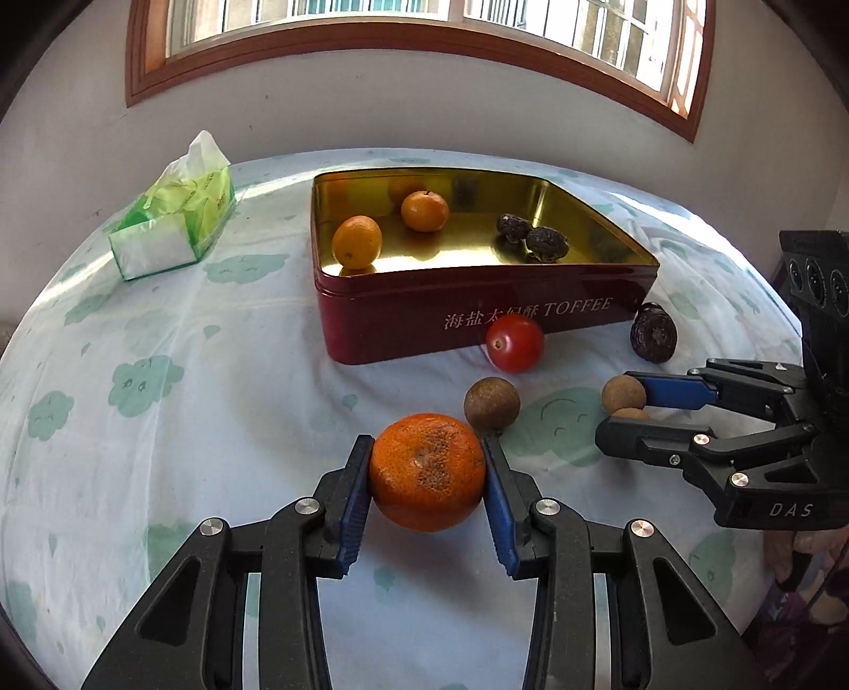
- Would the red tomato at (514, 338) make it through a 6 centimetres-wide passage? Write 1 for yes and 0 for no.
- 1
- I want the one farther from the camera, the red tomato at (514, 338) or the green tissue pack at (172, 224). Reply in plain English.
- Given the red tomato at (514, 338) and the green tissue pack at (172, 224), the farther one from the lens is the green tissue pack.
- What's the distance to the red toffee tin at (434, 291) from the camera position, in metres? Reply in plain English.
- The distance from the camera to the red toffee tin at (434, 291) is 0.145 metres.
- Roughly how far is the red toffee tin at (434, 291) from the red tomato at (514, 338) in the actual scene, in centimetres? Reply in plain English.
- The direct distance between the red toffee tin at (434, 291) and the red tomato at (514, 338) works out to 4.5 centimetres.
